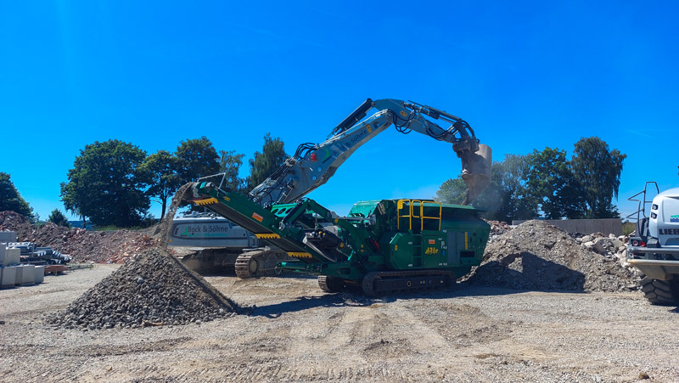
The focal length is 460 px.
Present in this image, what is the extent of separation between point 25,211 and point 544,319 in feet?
174

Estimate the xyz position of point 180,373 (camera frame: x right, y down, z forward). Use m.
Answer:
(-1.69, 1.93, 4.88)

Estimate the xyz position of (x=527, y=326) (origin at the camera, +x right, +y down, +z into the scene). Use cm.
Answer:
(291, 209, 713)

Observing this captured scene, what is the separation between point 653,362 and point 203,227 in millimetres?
13347

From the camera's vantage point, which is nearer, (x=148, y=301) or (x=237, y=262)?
(x=148, y=301)

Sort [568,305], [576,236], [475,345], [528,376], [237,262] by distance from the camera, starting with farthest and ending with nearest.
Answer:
[576,236]
[237,262]
[568,305]
[475,345]
[528,376]

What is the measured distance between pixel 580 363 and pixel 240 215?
6.52 m

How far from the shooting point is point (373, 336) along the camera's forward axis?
651 cm

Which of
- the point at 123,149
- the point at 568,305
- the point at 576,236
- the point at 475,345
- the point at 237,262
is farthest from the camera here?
the point at 123,149

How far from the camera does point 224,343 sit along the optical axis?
6176 mm

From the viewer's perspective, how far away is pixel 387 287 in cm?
1068

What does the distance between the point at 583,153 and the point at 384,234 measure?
117 feet

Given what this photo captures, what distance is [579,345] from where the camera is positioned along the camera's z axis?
5879mm

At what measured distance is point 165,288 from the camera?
26.1 ft

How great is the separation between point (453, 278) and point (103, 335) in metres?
8.43

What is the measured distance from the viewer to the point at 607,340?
6156 millimetres

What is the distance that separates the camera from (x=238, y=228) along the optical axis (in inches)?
608

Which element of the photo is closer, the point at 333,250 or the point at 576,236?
the point at 333,250

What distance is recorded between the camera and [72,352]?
5.80 meters

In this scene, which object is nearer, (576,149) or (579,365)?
(579,365)

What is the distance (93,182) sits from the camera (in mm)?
39125

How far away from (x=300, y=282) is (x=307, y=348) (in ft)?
26.8

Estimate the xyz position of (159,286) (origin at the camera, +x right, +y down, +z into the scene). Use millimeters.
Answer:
(-3097, 1632, 7906)
